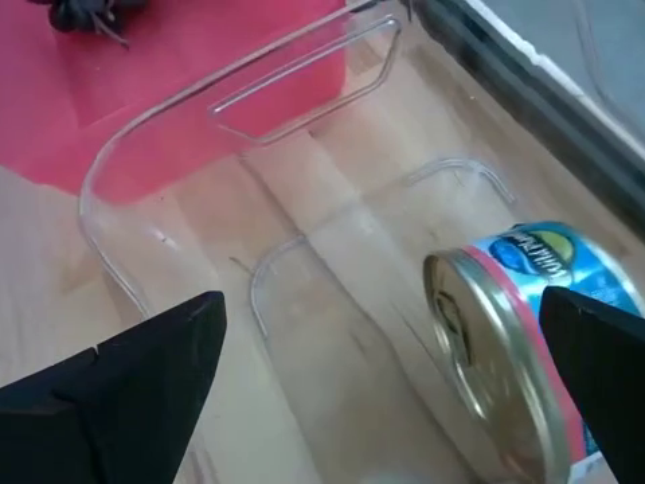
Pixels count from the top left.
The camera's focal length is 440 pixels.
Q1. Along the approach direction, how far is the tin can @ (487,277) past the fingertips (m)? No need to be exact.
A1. about 0.03 m

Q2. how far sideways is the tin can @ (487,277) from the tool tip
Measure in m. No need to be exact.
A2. 0.03 m to the right

